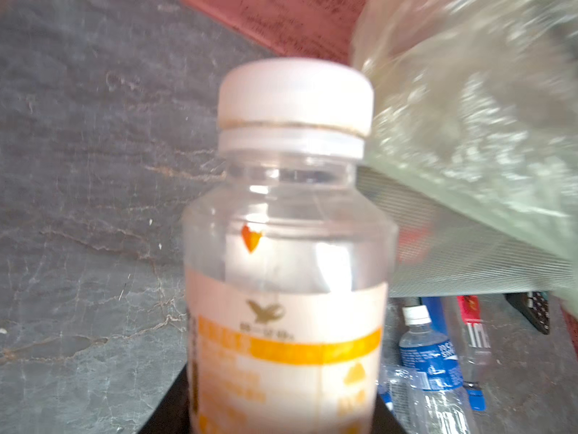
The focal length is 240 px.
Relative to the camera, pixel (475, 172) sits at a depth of 12.6 cm.
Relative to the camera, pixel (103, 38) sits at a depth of 31.2 cm.
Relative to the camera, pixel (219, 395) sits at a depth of 5.2 cm.
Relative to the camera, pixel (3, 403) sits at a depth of 17.4 cm.
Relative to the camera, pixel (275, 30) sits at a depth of 45.4 cm.
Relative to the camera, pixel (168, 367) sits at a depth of 23.2 cm.
